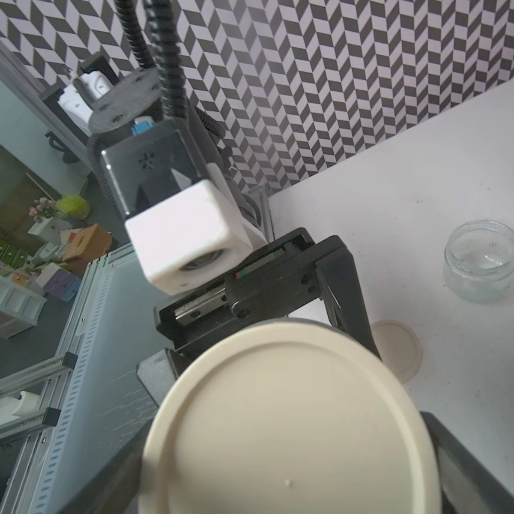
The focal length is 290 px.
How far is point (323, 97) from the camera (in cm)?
58.6
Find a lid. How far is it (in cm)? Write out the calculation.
Position in the image: (289, 427)
Edges: (155, 417), (420, 417)
Size in pixels = 420 - 155 = 265 px
Real size: about 7.0 cm
Depth = focal length * real size / size in pixels = 290 * 7.0 / 265 = 7.7 cm
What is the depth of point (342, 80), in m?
0.572
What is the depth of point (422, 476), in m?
0.072
